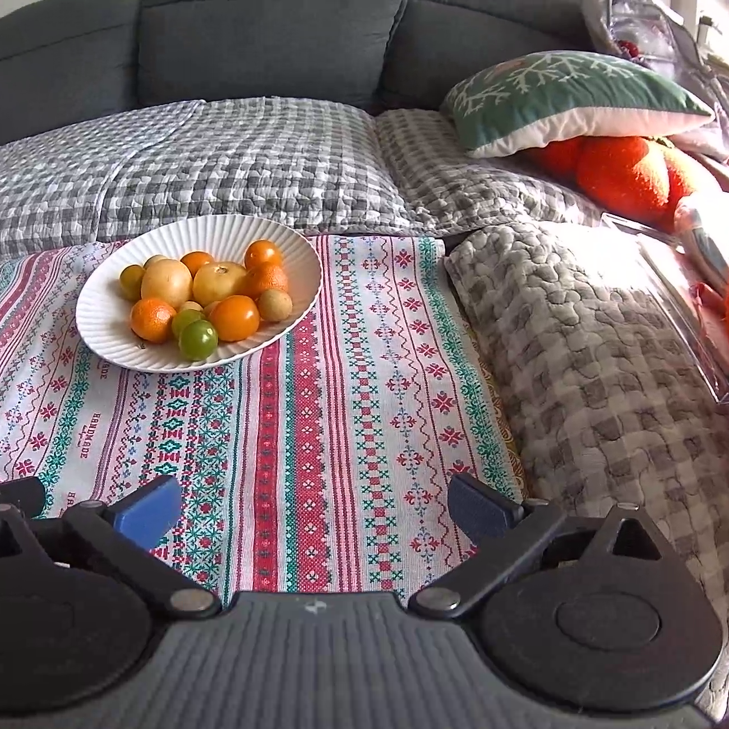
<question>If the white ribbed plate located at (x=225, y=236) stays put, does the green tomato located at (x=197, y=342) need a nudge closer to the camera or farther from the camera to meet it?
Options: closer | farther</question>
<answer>farther</answer>
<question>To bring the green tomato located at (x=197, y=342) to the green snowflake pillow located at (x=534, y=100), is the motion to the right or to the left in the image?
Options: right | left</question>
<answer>right</answer>
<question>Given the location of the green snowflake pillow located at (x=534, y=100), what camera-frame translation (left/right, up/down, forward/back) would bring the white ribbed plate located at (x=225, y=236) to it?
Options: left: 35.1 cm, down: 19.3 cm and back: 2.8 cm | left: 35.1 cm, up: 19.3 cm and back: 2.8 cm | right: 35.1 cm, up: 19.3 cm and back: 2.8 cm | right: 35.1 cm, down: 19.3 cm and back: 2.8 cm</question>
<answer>right: 35.1 cm, up: 19.3 cm and back: 2.8 cm</answer>
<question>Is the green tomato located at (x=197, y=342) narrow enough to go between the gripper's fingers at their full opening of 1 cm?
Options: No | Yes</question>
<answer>No</answer>
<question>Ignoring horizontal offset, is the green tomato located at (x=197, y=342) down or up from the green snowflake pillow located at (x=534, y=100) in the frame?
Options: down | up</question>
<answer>down</answer>
